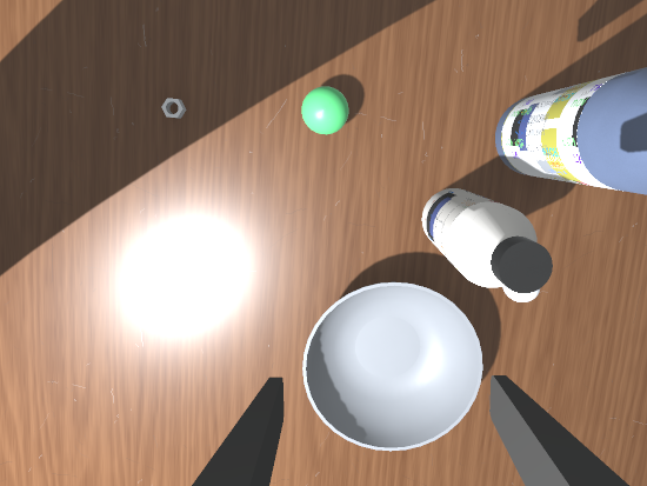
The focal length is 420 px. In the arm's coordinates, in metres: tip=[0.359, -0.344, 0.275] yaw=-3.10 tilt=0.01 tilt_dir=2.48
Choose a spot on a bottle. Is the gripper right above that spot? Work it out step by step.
Bottle: at (487, 241)
Where the gripper would land: (354, 214)
Error right in the picture ~ 0.076 m
Error up in the picture ~ 0.004 m
Picture right, in the arm's axes = (cos(yaw), sin(yaw)) = (cos(-3.10), sin(-3.10)) = (-0.999, -0.042)
Picture up, in the arm's axes = (-sin(yaw), cos(yaw)) = (0.042, -0.999)
Move = error right * picture right + error up * picture up = 0.076 * (-0.999, -0.042) + 0.004 * (0.042, -0.999) = (-0.076, -0.007) m
New position = tip + move = (0.359, -0.344) + (-0.076, -0.007) = (0.283, -0.351) m
Length of the move = sqrt((-0.076)**2 + (-0.007)**2) = 0.076 m
Lined up (within 0.02 m)? 0.076 >= 0.02, so no
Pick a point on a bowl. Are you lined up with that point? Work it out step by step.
Bowl: at (392, 366)
Where the gripper would land: (354, 214)
Error right in the picture ~ 0.035 m
Error up in the picture ~ -0.148 m
Picture right, in the arm's axes = (cos(yaw), sin(yaw)) = (cos(-3.10), sin(-3.10)) = (-0.999, -0.042)
Picture up, in the arm's axes = (-sin(yaw), cos(yaw)) = (0.042, -0.999)
Move = error right * picture right + error up * picture up = 0.035 * (-0.999, -0.042) + (-0.148) * (0.042, -0.999) = (-0.041, 0.146) m
New position = tip + move = (0.359, -0.344) + (-0.041, 0.146) = (0.318, -0.198) m
Length of the move = sqrt((-0.041)**2 + 0.146**2) = 0.152 m
Lined up (within 0.02 m)? 0.152 >= 0.02, so no
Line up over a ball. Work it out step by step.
Ball: at (325, 110)
Where the gripper would land: (354, 214)
Error right in the picture ~ -0.023 m
Error up in the picture ~ 0.091 m
Picture right, in the arm's axes = (cos(yaw), sin(yaw)) = (cos(-3.10), sin(-3.10)) = (-0.999, -0.042)
Picture up, in the arm's axes = (-sin(yaw), cos(yaw)) = (0.042, -0.999)
Move = error right * picture right + error up * picture up = -0.023 * (-0.999, -0.042) + 0.091 * (0.042, -0.999) = (0.027, -0.090) m
New position = tip + move = (0.359, -0.344) + (0.027, -0.090) = (0.386, -0.434) m
Length of the move = sqrt(0.027**2 + (-0.090)**2) = 0.094 m
Lined up before the move (within 0.02 m)? 0.094 >= 0.02, so no
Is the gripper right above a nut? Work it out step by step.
Nut: at (167, 107)
Where the gripper would land: (354, 214)
Error right in the picture ~ -0.162 m
Error up in the picture ~ 0.098 m
Picture right, in the arm's axes = (cos(yaw), sin(yaw)) = (cos(-3.10), sin(-3.10)) = (-0.999, -0.042)
Picture up, in the arm's axes = (-sin(yaw), cos(yaw)) = (0.042, -0.999)
Move = error right * picture right + error up * picture up = -0.162 * (-0.999, -0.042) + 0.098 * (0.042, -0.999) = (0.166, -0.091) m
New position = tip + move = (0.359, -0.344) + (0.166, -0.091) = (0.525, -0.435) m
Length of the move = sqrt(0.166**2 + (-0.091)**2) = 0.189 m
Lined up (within 0.02 m)? 0.189 >= 0.02, so no
